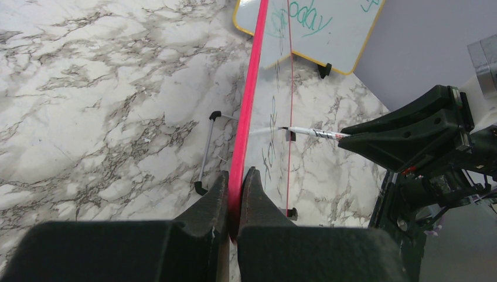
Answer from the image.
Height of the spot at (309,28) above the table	74 millimetres
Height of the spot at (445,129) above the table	263 millimetres
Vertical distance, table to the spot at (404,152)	210 millimetres
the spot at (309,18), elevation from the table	88 millimetres
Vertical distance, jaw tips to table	229 millimetres
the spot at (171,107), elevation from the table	0 millimetres
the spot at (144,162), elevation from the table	0 millimetres
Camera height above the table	355 millimetres
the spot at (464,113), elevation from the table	276 millimetres
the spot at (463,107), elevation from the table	276 millimetres
